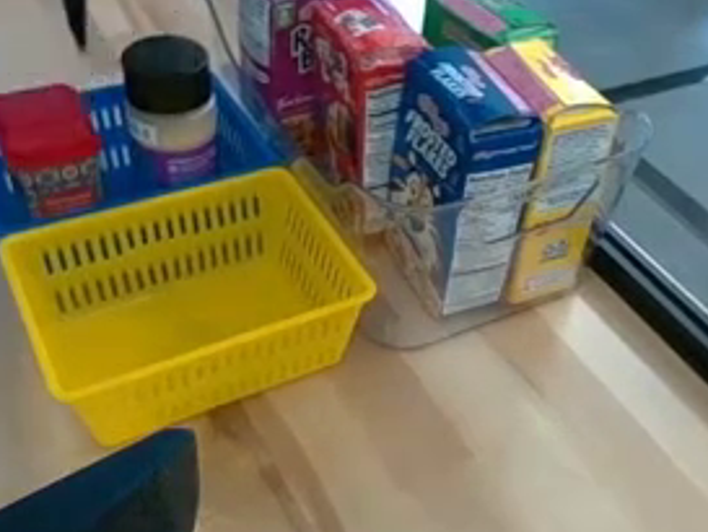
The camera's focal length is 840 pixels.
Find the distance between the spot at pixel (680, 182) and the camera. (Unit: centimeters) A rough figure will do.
About 206 cm.

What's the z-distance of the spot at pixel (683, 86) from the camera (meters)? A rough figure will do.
About 2.41 m.

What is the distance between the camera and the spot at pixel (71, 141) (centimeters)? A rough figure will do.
About 44 cm.

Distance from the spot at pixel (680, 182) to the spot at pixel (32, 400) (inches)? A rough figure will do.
About 76 in.

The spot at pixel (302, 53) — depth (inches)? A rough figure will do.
About 19 in.

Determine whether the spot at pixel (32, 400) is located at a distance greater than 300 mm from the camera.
Yes.

